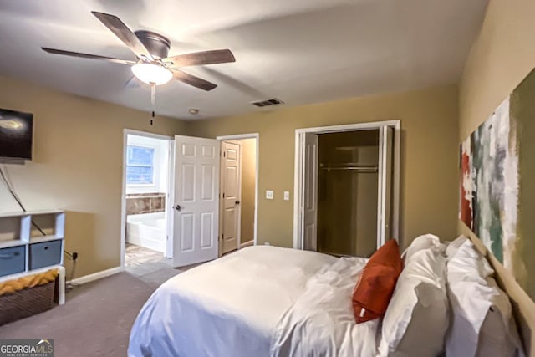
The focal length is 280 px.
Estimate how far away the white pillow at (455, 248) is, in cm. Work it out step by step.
Opposite edges: (464, 235), (446, 256)
Real size ≈ 19.8 cm
Size in the image = √((464 − 446)² + (256 − 235)²) = 28 px
Distance = focal length × real size / size in the image = 280 × 19.8 / 28 = 198.0 cm
